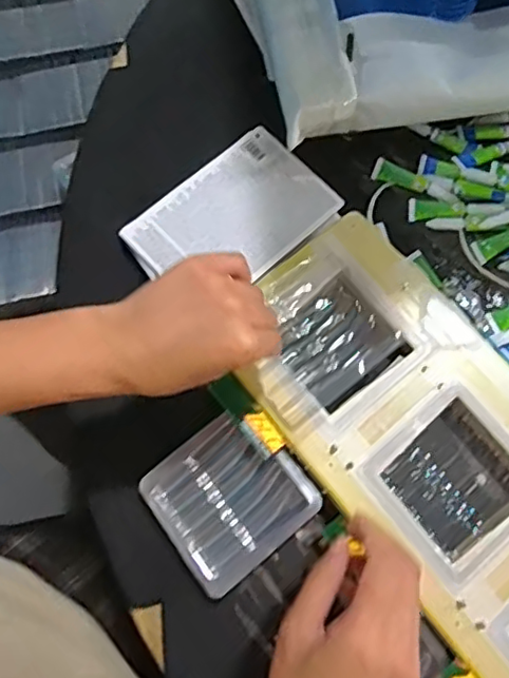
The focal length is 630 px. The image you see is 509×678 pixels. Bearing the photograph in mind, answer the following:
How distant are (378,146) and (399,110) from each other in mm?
53

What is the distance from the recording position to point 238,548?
0.50 m

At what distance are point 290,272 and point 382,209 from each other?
0.437 feet

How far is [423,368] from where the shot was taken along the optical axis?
494mm

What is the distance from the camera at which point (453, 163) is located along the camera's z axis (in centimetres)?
55.5

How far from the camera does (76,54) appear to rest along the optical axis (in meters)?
0.77

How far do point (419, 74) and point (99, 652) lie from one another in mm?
497

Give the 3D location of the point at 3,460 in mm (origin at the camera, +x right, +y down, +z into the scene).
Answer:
(-377, 176, 1018)

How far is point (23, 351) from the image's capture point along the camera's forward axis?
1.182ft

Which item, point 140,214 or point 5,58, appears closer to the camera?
point 140,214

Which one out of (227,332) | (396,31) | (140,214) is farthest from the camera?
(140,214)

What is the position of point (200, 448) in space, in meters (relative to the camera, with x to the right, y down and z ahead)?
(-0.042, 0.083, 0.518)

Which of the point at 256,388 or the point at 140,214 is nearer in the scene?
the point at 256,388

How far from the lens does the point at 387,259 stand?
0.52 meters

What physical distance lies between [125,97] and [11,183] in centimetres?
19.8

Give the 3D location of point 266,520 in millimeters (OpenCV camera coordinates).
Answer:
(11, 134, 502)

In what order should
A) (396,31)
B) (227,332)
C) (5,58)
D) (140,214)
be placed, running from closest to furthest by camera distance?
(227,332)
(396,31)
(140,214)
(5,58)

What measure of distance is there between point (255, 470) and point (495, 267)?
26.9 cm

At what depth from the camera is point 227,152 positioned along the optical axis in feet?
1.89

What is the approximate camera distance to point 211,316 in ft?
1.20

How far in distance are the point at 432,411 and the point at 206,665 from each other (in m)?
0.25

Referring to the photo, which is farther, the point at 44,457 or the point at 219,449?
the point at 44,457

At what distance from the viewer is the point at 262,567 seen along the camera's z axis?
513 millimetres
